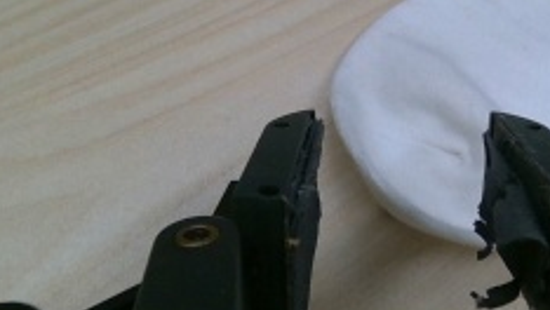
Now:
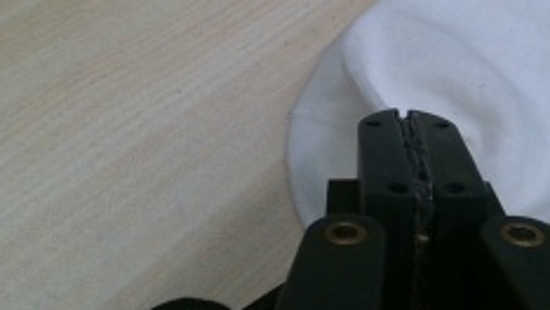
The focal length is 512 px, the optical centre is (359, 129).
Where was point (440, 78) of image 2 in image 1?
moved
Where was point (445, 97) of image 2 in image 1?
moved
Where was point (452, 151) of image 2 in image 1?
on the gripper
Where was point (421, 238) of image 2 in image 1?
on the gripper
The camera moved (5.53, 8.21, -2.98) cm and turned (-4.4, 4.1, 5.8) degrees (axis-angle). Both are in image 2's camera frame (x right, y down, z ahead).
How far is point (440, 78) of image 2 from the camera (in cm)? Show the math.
Same point in image 1: it moved, so can't triangulate
Depth ≈ 12.9 cm
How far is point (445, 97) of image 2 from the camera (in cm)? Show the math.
Same point in image 1: it moved, so can't triangulate
Depth ≈ 12.7 cm
